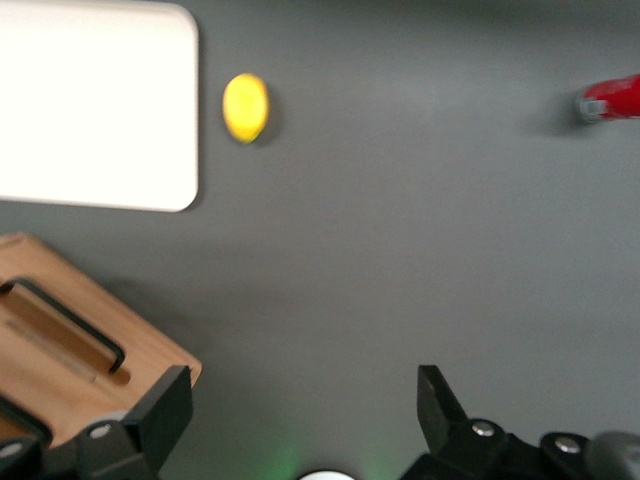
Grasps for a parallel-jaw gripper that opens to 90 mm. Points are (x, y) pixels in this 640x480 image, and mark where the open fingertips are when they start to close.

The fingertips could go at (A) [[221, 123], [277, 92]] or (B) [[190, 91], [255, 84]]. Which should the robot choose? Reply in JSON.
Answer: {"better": "A", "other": "finger_hits_object"}

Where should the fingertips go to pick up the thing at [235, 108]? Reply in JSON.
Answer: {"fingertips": [[221, 110], [276, 109]]}

